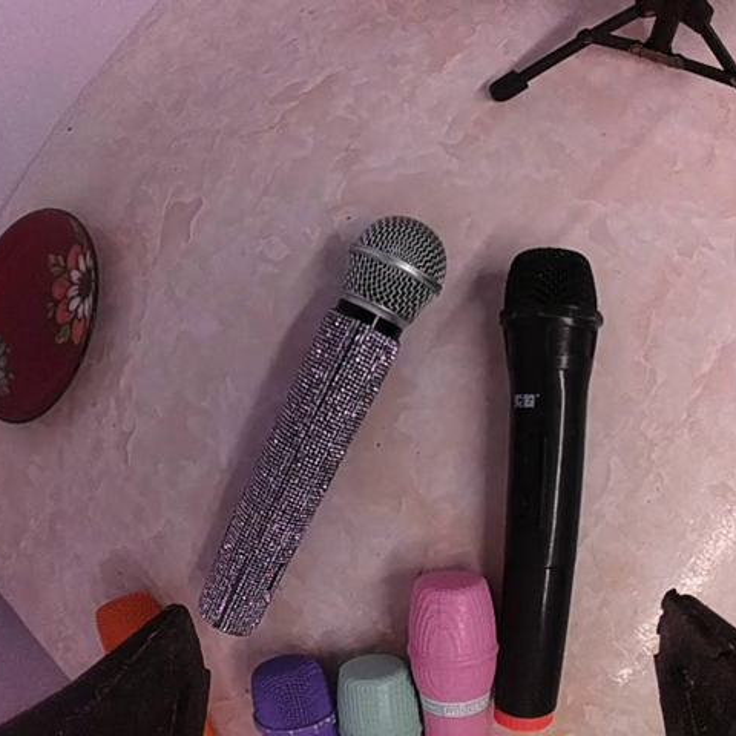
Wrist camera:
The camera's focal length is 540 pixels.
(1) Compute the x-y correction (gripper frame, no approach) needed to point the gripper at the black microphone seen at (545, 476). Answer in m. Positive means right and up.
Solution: 0.054, -0.061
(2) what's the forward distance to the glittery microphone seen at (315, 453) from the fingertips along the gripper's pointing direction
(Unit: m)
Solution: 0.149
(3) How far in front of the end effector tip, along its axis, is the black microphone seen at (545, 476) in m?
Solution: 0.130
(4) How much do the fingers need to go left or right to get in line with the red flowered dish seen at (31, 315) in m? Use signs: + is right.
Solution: -0.291
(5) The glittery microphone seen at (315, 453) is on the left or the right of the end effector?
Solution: left
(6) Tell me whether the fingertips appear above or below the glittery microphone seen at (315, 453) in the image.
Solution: below
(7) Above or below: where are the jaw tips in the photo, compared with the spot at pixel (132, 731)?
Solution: above
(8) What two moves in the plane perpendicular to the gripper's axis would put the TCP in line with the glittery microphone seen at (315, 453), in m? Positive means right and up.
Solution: -0.052, -0.061
